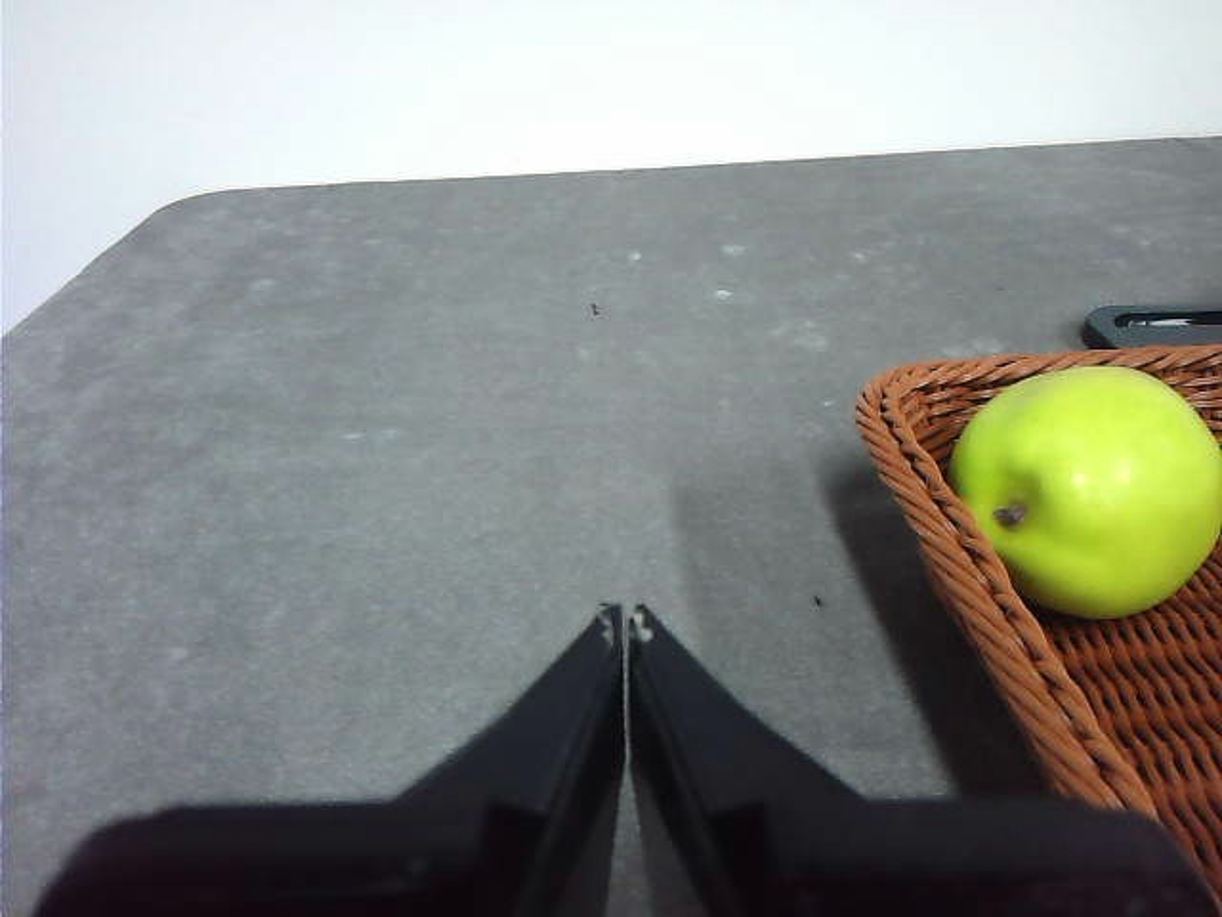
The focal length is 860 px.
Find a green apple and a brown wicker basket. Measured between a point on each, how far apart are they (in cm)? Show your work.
Green apple: at (1089, 469), depth: about 22.9 cm
Brown wicker basket: at (1114, 702), depth: about 24.0 cm
Offset in the image plane: about 6.6 cm
Depth offset = 24.0 - 22.9 = 1.1 cm
Total distance = sqrt(offset in the image plane^2 + depth offset^2) = sqrt(6.6^2 + 1.1^2) = 6.7 cm
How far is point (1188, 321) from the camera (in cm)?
45.4
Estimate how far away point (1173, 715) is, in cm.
23.6
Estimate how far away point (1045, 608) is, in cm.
25.3
